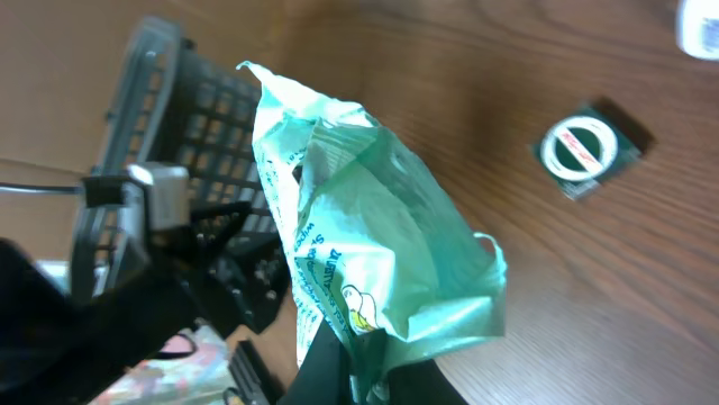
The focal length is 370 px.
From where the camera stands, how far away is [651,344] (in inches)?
11.00

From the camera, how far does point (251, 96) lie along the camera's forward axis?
17.67 inches

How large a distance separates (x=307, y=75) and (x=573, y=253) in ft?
1.827

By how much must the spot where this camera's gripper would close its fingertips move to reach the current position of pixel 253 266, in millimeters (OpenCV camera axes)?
(-72, 11, 162)

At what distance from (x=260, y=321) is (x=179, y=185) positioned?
0.112m

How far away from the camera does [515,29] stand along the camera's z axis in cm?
41.1

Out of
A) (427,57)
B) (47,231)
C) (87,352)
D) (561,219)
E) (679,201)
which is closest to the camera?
(87,352)

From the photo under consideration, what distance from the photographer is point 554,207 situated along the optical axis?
0.347 meters

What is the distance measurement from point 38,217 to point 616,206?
985 mm

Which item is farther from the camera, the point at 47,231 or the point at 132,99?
the point at 47,231

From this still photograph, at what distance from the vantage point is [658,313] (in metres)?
0.280

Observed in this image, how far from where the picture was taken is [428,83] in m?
0.486

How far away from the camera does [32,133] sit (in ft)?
2.272

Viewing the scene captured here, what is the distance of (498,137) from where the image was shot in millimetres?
401

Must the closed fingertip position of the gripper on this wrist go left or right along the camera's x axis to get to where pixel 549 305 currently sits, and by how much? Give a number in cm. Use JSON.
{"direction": "right", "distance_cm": 17.9}

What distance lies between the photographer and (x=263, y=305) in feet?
0.871

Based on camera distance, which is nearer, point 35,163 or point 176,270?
point 176,270

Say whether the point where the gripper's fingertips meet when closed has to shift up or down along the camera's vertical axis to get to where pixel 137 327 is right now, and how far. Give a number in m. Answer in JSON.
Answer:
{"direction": "down", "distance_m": 0.052}

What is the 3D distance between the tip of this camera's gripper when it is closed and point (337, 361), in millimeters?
32

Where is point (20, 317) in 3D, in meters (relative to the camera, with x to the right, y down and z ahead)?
(-0.176, 0.061, 0.190)

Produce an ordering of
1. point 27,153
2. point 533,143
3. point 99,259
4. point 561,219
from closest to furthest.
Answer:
1. point 561,219
2. point 533,143
3. point 99,259
4. point 27,153

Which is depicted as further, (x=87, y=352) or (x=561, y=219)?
(x=561, y=219)

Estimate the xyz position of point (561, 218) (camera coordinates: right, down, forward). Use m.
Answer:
(0.193, 0.017, 0.341)

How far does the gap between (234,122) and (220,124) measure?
0.016 meters

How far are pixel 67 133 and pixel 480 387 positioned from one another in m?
0.852

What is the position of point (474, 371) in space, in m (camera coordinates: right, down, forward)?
(0.121, 0.175, 0.372)

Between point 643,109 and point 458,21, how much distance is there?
0.813ft
